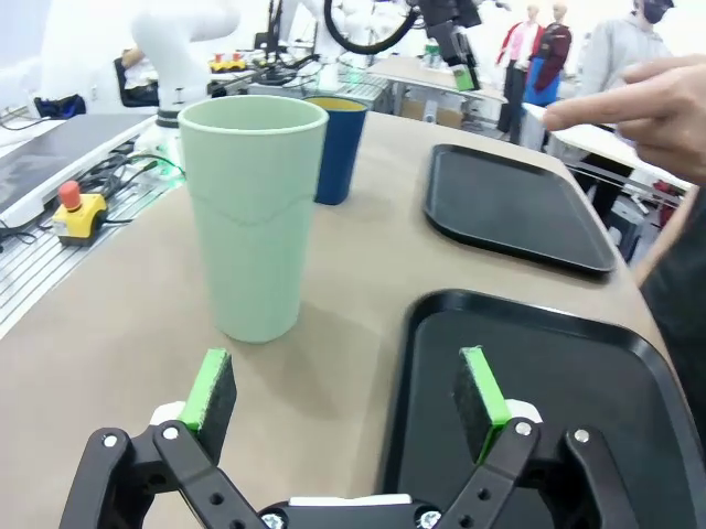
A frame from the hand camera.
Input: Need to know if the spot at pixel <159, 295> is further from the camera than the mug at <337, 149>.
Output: Nope.
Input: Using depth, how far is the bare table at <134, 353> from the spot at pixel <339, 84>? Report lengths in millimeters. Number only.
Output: 1846
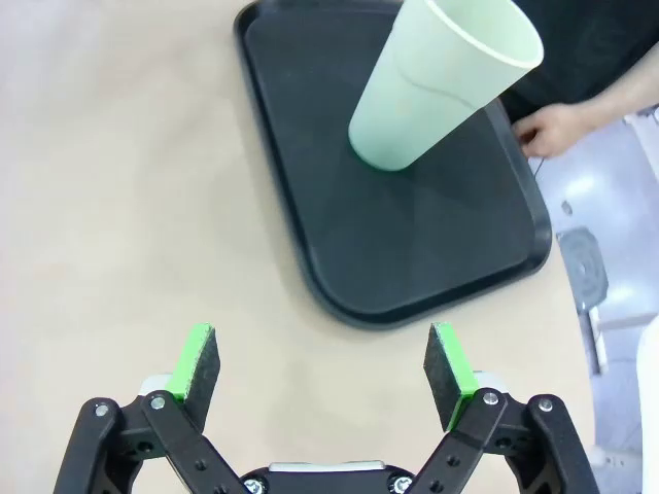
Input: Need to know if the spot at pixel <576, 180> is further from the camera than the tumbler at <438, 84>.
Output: Yep.
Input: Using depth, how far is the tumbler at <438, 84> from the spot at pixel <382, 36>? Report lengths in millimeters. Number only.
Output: 219
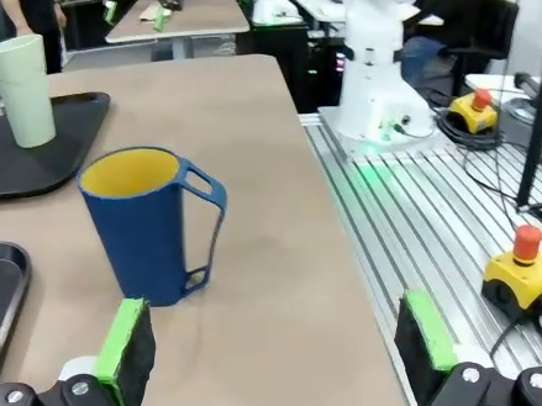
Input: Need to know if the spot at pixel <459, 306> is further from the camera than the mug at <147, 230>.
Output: Yep.
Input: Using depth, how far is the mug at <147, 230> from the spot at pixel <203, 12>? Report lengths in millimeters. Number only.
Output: 1958
